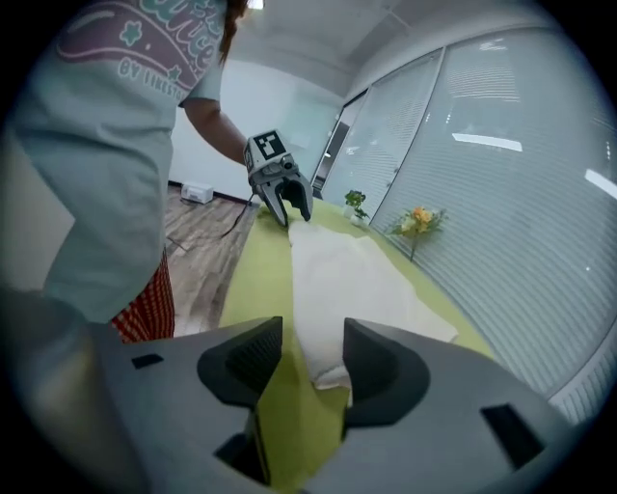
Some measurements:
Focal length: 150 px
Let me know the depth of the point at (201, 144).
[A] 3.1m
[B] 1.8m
[B] 1.8m
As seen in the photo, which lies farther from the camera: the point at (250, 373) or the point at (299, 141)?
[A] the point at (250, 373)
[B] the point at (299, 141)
[B] the point at (299, 141)
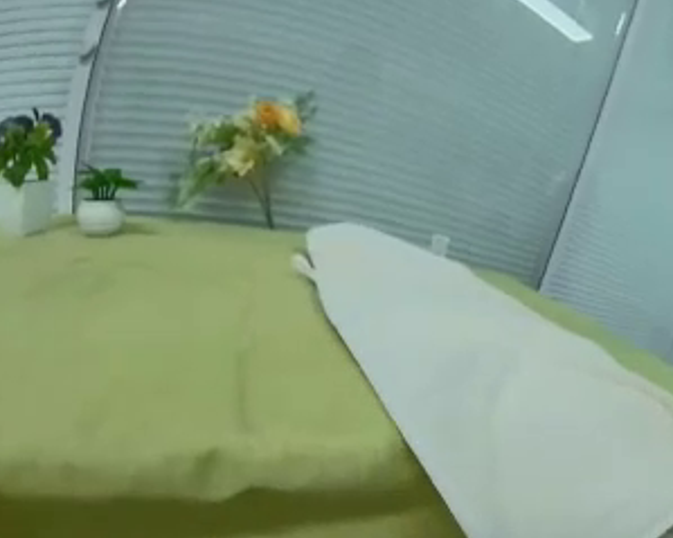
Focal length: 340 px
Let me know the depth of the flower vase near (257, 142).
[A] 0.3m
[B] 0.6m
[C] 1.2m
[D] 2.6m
[B] 0.6m
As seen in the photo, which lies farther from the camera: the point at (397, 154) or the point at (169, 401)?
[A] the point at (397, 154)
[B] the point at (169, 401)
[A] the point at (397, 154)
